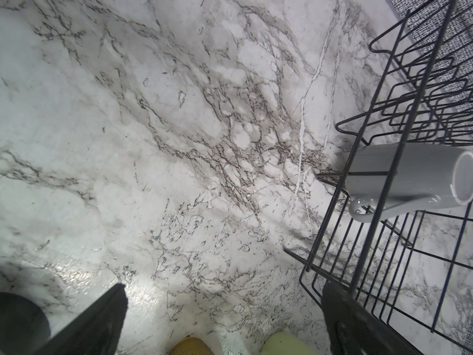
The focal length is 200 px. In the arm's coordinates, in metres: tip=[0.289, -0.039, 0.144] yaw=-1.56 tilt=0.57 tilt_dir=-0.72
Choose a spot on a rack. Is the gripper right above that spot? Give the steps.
Rack: pixel (376, 263)
Spot straight below the gripper: (172, 223)
Gap right in the image ~ 0.361 m
Gap up in the image ~ -0.102 m
Image right, in the arm's axes = (cos(yaw), sin(yaw)) = (cos(-1.56), sin(-1.56)) = (0.011, -1.000)
Image up, in the arm's axes = (-sin(yaw), cos(yaw)) = (1.000, 0.011)
Move = gap right * image right + gap up * image up = 0.361 * (0.011, -1.000) + (-0.102) * (1.000, 0.011) = (-0.098, -0.362) m
Goal = tip + move = (0.289, -0.039) + (-0.098, -0.362) = (0.191, -0.401) m
Length of the move = sqrt((-0.098)**2 + (-0.362)**2) = 0.375 m
Lined up (within 0.02 m)? 0.375 >= 0.02, so no
